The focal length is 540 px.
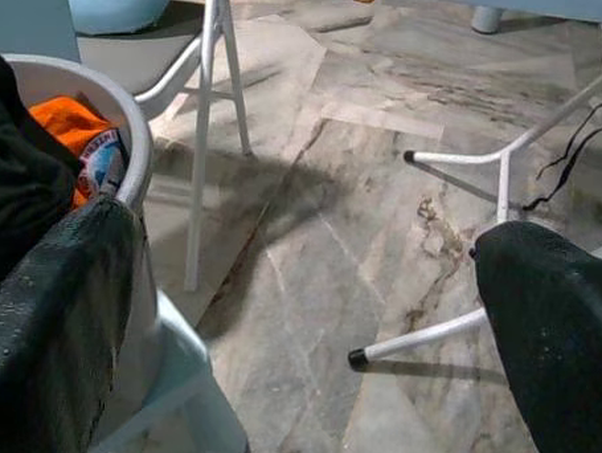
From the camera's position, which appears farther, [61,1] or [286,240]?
[286,240]

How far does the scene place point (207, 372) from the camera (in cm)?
62.7

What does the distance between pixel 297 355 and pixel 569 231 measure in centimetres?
62.9

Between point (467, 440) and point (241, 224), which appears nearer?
point (467, 440)

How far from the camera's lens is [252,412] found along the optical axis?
87.3 cm

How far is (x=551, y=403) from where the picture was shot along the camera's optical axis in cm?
8.2

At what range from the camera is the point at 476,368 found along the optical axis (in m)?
0.936

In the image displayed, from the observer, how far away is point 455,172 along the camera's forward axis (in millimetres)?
1245

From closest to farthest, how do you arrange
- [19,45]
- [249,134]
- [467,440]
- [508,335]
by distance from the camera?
[508,335], [19,45], [467,440], [249,134]

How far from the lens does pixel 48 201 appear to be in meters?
0.313

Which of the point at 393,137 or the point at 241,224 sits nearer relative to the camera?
the point at 241,224

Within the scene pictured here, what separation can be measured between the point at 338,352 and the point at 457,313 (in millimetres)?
237

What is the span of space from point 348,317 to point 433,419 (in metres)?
0.221

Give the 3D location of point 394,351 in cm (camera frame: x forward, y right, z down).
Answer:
(90.8, 15.5, 20.9)

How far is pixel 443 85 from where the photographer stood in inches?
57.72

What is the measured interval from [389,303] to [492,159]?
37.3 cm

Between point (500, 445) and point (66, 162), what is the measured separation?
0.770 meters

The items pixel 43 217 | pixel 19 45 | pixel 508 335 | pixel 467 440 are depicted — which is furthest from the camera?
pixel 467 440

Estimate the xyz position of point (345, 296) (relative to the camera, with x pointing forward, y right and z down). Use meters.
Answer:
(1.022, 0.083, 0.132)

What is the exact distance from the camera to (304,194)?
1189 millimetres

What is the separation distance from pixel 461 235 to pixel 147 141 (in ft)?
2.789

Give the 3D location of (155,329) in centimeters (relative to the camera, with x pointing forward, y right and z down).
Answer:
(57.0, -15.7, 11.0)

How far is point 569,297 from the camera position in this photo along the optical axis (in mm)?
77
